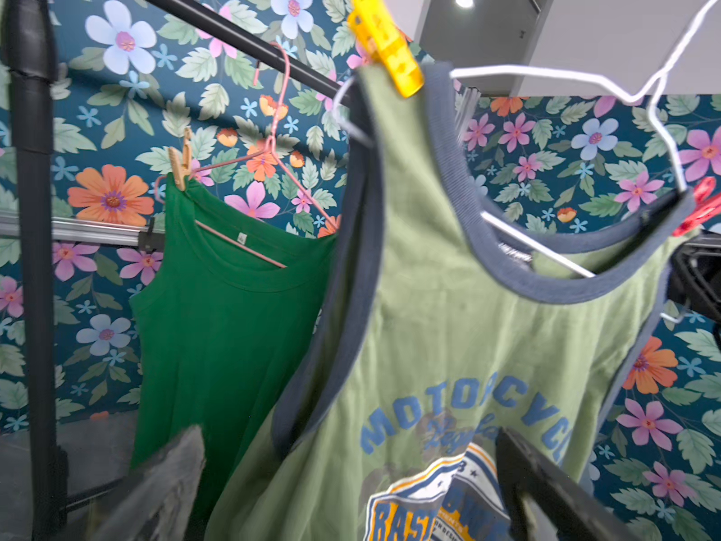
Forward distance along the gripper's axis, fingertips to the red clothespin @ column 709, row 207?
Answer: 18.1 cm more.
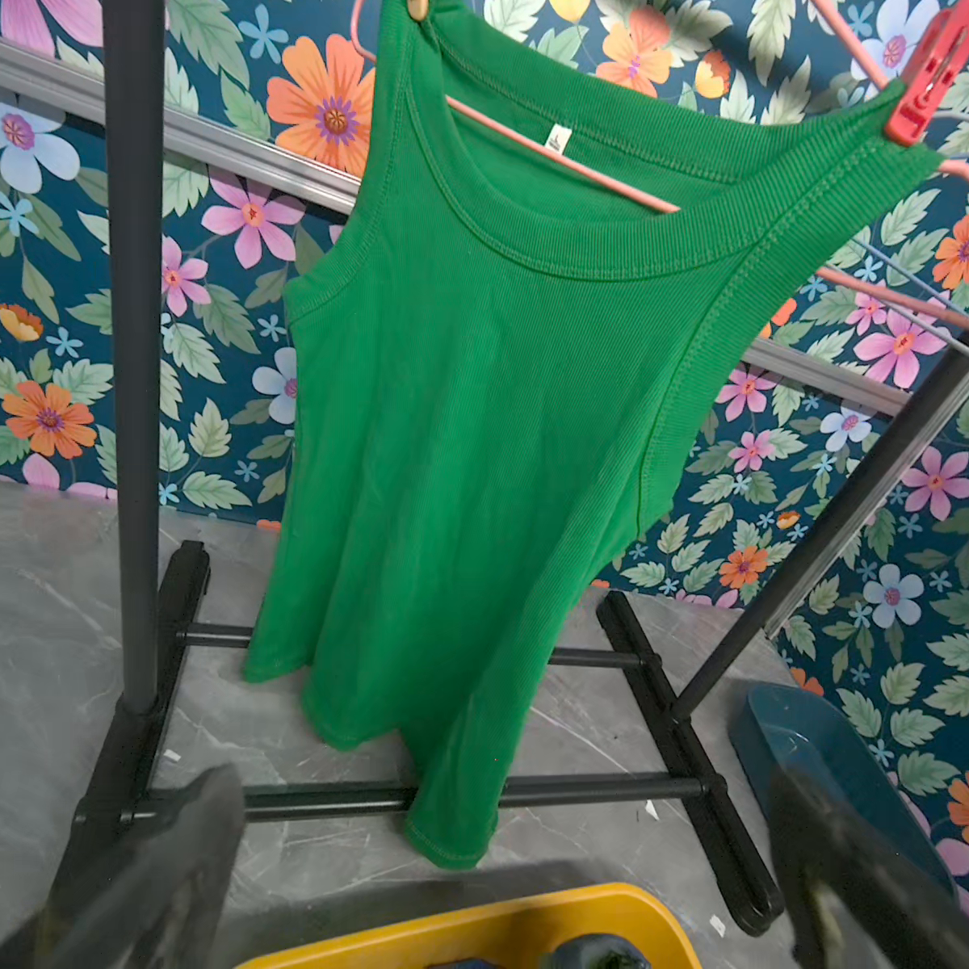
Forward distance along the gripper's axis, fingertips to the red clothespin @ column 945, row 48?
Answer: 16.0 cm more.
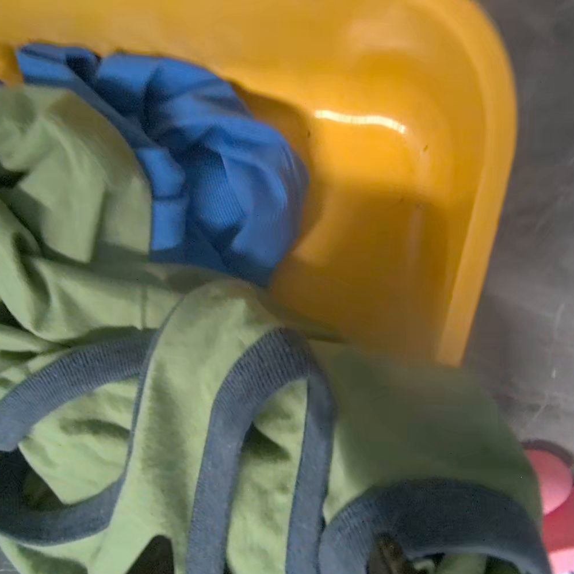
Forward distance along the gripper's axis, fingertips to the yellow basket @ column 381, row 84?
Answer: 13.3 cm more.
